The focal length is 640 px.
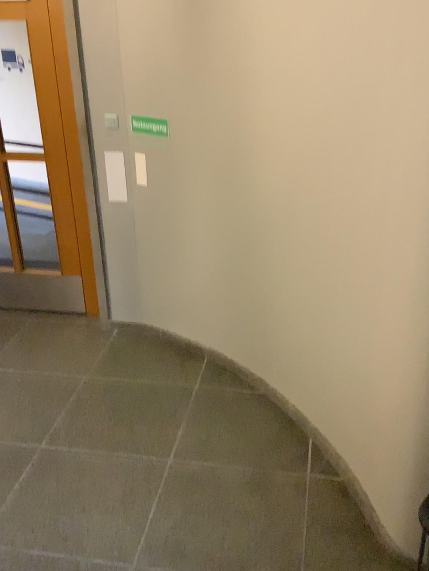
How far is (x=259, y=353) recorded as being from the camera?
389 cm

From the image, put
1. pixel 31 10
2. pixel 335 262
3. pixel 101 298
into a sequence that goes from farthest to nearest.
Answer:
pixel 101 298 → pixel 31 10 → pixel 335 262

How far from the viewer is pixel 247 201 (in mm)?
3572

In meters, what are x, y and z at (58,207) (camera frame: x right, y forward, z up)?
(-1.09, 4.50, 0.54)

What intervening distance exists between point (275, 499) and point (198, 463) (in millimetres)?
468

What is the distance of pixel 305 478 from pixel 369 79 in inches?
76.1

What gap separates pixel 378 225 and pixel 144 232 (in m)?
2.04

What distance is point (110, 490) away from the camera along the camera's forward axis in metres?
3.23

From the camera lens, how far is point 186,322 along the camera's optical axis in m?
4.37

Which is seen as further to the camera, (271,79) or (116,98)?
(116,98)

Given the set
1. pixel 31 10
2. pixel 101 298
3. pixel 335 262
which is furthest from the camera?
pixel 101 298

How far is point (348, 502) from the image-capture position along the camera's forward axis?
3.09m

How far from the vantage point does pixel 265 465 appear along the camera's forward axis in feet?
11.0

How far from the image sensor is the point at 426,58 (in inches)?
83.3

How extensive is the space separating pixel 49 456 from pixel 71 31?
2472mm

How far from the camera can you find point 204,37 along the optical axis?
11.4 ft

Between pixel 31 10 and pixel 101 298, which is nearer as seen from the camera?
pixel 31 10

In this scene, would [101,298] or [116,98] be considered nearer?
[116,98]

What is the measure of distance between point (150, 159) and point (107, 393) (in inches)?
58.5

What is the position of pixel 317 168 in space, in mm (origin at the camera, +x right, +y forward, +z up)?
(478, 2994, 545)

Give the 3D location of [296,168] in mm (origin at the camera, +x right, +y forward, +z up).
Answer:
(398, 3145, 573)

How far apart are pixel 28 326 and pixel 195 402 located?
1597 mm

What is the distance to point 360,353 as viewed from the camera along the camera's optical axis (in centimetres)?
293
